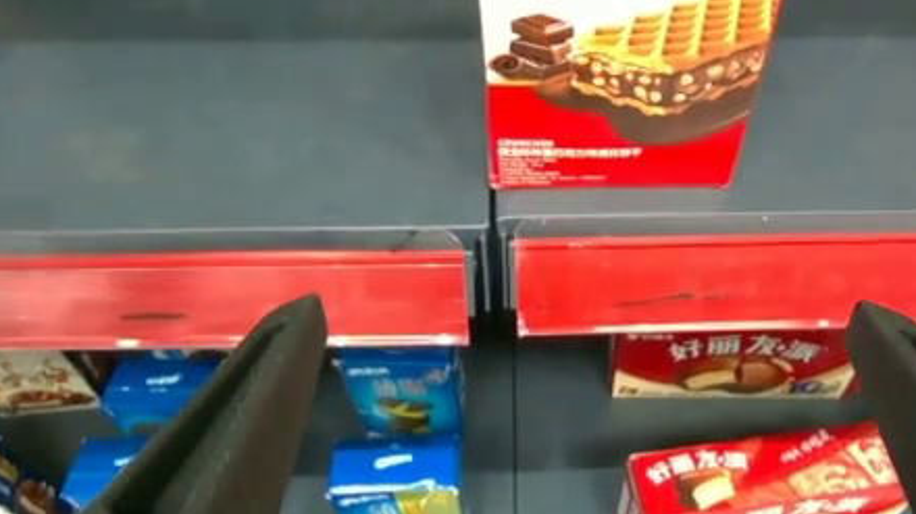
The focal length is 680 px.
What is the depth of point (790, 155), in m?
0.300
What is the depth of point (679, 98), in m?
0.250
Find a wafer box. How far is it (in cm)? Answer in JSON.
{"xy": [625, 46], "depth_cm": 23.1}
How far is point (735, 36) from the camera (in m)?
0.230
